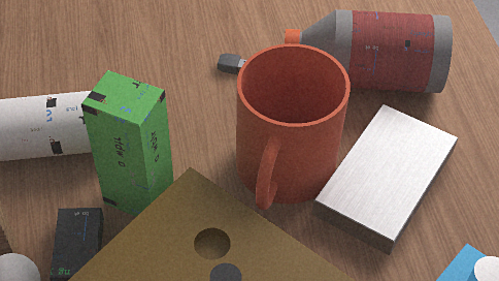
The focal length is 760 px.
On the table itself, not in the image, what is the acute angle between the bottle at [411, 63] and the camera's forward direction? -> about 87°
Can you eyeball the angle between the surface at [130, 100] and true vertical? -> about 90°
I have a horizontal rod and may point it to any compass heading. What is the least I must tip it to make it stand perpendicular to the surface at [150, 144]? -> about 0°
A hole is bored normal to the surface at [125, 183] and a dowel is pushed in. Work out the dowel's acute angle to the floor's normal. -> about 90°
